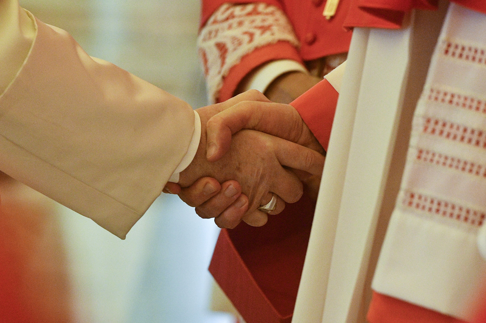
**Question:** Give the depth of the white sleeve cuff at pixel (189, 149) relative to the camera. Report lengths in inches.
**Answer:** 29in

